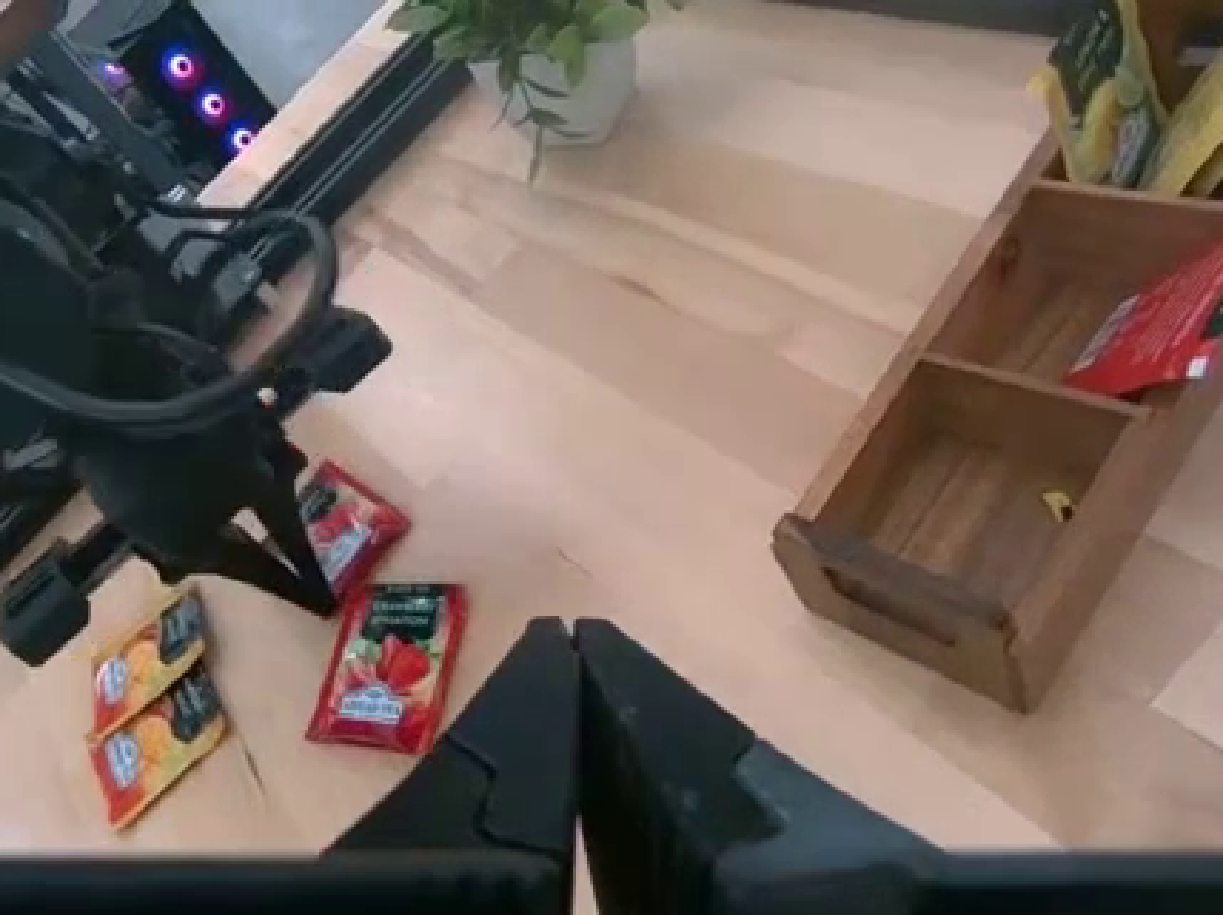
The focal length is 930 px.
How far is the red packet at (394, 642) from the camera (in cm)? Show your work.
Real span ≈ 7.3 cm
Edges: (368, 745), (410, 585)
Apparent span = √((410 - 368)² + (745 - 585)²) = 165 px
Depth = focal length · real span / apparent span = 930 · 7.3 / 165 = 41.1 cm
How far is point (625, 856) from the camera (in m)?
0.083
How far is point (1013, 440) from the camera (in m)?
0.305
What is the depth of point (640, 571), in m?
0.371
